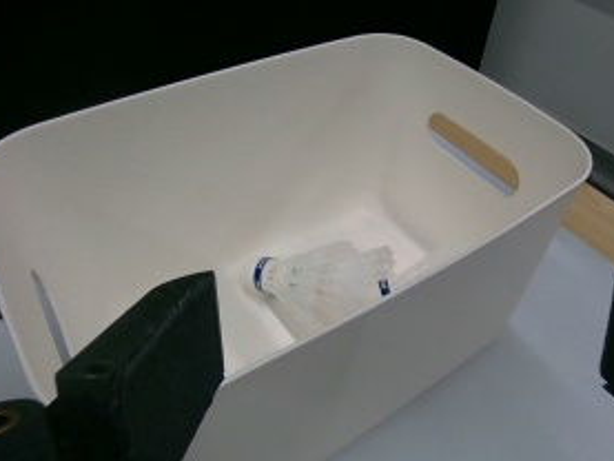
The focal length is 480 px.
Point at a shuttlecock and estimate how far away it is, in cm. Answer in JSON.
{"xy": [329, 278], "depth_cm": 30.2}
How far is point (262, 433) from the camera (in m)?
0.189
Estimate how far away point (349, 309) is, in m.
0.305
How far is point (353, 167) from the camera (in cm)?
37.8
